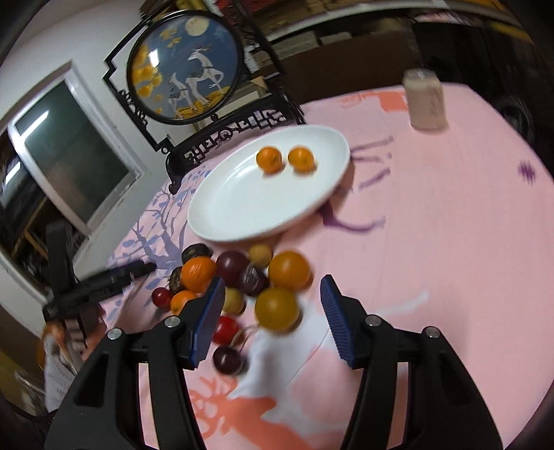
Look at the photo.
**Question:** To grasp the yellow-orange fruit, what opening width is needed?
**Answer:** 0.037 m

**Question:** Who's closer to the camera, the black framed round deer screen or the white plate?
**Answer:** the white plate

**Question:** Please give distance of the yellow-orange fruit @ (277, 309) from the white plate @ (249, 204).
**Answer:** 0.182 m

